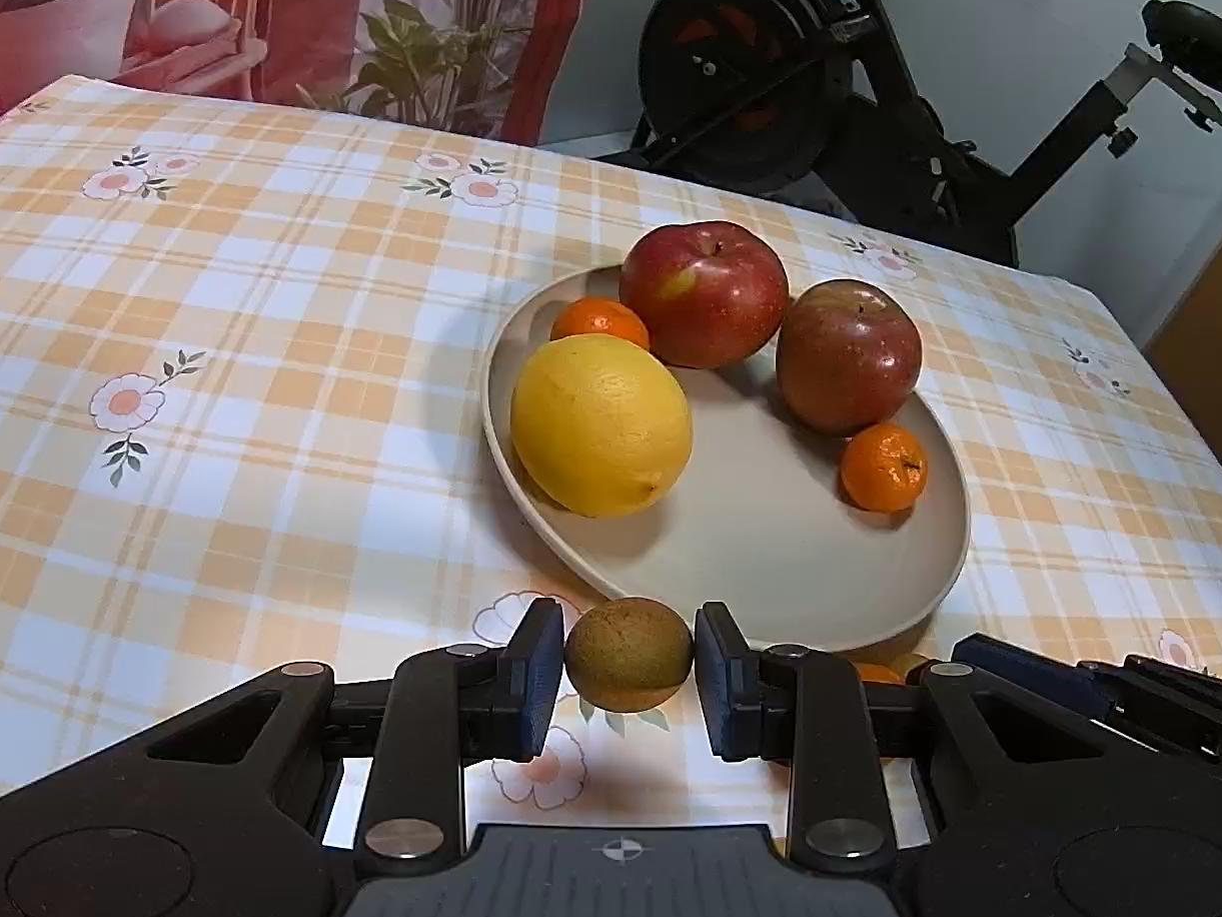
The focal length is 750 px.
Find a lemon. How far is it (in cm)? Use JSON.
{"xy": [597, 410], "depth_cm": 22.4}
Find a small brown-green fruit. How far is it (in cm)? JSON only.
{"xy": [626, 655], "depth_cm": 14.0}
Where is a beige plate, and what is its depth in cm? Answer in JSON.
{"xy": [753, 529], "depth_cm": 27.2}
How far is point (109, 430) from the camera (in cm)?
22.4
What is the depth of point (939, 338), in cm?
41.6
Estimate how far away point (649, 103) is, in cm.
143.9
